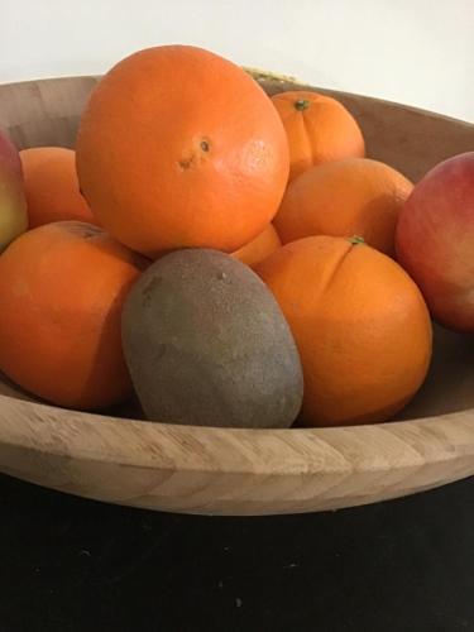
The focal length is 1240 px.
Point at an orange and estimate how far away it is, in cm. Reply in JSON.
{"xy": [181, 152], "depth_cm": 46.4}
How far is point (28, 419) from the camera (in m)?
0.391
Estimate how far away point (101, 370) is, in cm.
49.4
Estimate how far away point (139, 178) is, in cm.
46.8
